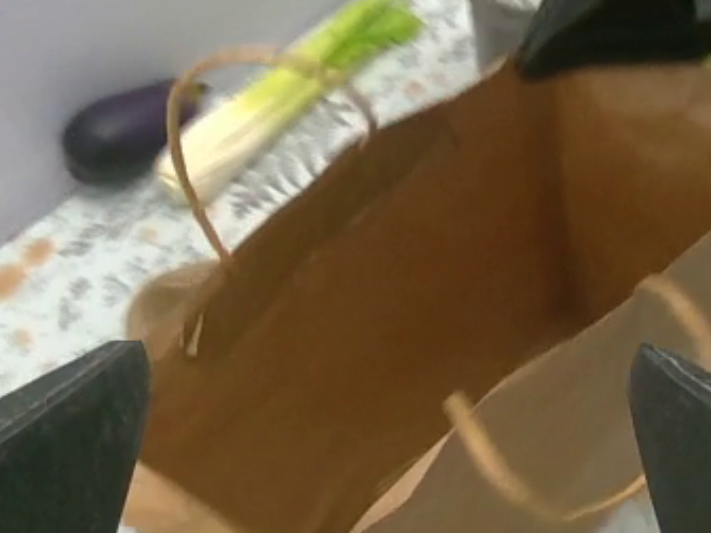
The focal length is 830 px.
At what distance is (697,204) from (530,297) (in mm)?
144

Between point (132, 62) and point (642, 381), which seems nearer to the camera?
point (642, 381)

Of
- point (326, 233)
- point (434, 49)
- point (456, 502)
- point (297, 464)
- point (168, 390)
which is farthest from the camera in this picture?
point (434, 49)

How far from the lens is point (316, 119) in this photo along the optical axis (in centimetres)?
79.5

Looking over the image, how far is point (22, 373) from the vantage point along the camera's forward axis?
2.332 feet

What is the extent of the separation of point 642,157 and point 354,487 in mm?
243

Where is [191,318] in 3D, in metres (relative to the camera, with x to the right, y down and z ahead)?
(-0.065, 0.021, 0.334)

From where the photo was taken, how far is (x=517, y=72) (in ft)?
1.17

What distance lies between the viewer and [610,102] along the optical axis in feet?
1.18

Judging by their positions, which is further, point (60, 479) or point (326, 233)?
point (326, 233)

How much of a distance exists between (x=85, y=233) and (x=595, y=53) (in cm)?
57.1

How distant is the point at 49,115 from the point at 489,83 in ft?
1.73

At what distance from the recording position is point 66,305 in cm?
73.8

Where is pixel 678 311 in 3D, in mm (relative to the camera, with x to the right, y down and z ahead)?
(113, 16, 285)

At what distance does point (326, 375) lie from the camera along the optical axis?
41.9cm

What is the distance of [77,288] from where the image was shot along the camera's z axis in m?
0.74

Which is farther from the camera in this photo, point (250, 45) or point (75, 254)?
point (250, 45)

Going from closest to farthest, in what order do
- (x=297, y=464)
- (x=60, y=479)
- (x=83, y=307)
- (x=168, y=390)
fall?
(x=60, y=479) < (x=168, y=390) < (x=297, y=464) < (x=83, y=307)

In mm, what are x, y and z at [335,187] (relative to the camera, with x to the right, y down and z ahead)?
(-8, -34, 361)

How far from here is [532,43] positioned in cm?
33.1

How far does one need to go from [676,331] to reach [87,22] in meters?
0.61

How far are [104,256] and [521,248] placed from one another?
0.44 metres

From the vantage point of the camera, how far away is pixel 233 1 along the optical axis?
813 mm
